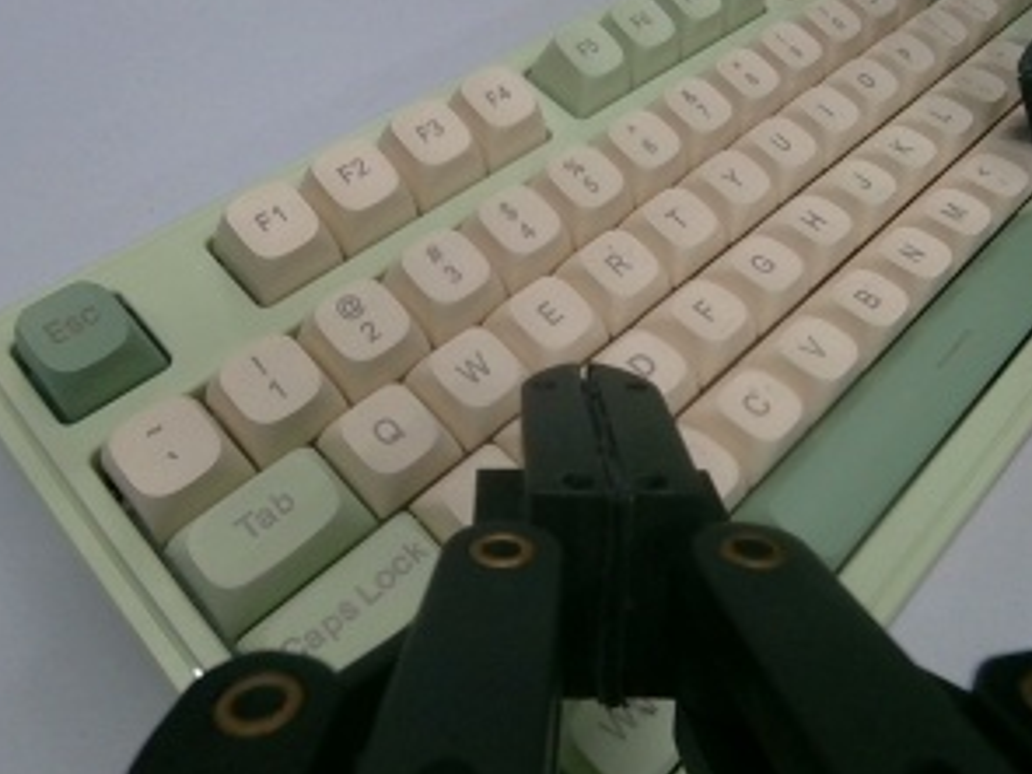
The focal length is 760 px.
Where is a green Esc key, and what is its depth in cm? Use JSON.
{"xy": [89, 351], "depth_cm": 12.2}
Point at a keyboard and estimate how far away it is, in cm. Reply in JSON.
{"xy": [732, 201], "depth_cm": 16.1}
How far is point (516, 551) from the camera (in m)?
0.072
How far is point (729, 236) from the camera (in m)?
0.162
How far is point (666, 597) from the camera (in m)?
0.076
